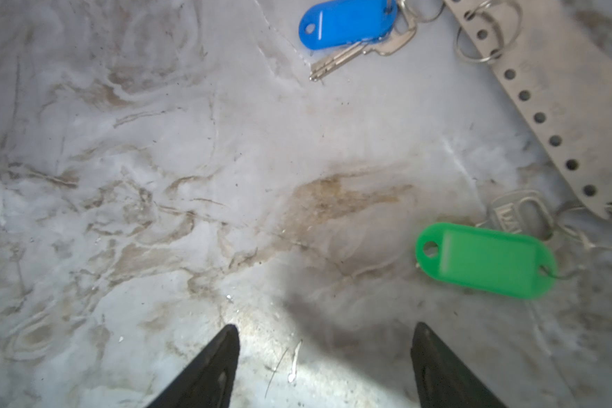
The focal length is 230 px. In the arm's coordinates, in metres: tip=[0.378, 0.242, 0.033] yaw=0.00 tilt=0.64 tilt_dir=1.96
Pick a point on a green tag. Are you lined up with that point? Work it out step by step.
Green tag: pixel (485, 259)
Spot straight below the gripper: (332, 321)
Gap right in the picture ≈ 0.063 m
Gap up in the picture ≈ 0.028 m
Picture right, in the arm's axes = (cos(yaw), sin(yaw)) = (cos(0.00), sin(0.00)) = (1.000, 0.000)
Picture up, in the arm's axes = (-sin(yaw), cos(yaw)) = (0.000, 1.000)
Move = gap right · picture right + gap up · picture up = 0.063 · (1.000, 0.000) + 0.028 · (0.000, 1.000) = (0.063, 0.028) m
New position = tip + move = (0.378, 0.242) + (0.063, 0.028) = (0.441, 0.270) m
Distance to move = √(0.063² + 0.028²) = 0.069 m
Lined up (within 0.02 m)? 0.069 ≥ 0.02, so no
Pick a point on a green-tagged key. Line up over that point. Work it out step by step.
Green-tagged key: pixel (517, 212)
Spot straight below the gripper: (332, 321)
Gap right in the picture ≈ 0.078 m
Gap up in the picture ≈ 0.045 m
Picture right, in the arm's axes = (cos(yaw), sin(yaw)) = (cos(0.00), sin(0.00)) = (1.000, 0.000)
Picture up, in the arm's axes = (-sin(yaw), cos(yaw)) = (0.000, 1.000)
Move = gap right · picture right + gap up · picture up = 0.078 · (1.000, 0.000) + 0.045 · (0.000, 1.000) = (0.078, 0.045) m
New position = tip + move = (0.378, 0.242) + (0.078, 0.045) = (0.456, 0.287) m
Distance to move = √(0.078² + 0.045²) = 0.090 m
Already lined up (within 0.02 m)? 0.090 ≥ 0.02, so no
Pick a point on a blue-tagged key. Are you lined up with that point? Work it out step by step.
Blue-tagged key: pixel (358, 53)
Spot straight below the gripper: (332, 321)
Gap right in the picture ≈ 0.016 m
Gap up in the picture ≈ 0.120 m
Picture right, in the arm's axes = (cos(yaw), sin(yaw)) = (cos(0.00), sin(0.00)) = (1.000, 0.000)
Picture up, in the arm's axes = (-sin(yaw), cos(yaw)) = (0.000, 1.000)
Move = gap right · picture right + gap up · picture up = 0.016 · (1.000, 0.000) + 0.120 · (0.000, 1.000) = (0.016, 0.120) m
New position = tip + move = (0.378, 0.242) + (0.016, 0.120) = (0.394, 0.362) m
Distance to move = √(0.016² + 0.120²) = 0.121 m
Lined up (within 0.02 m)? 0.121 ≥ 0.02, so no
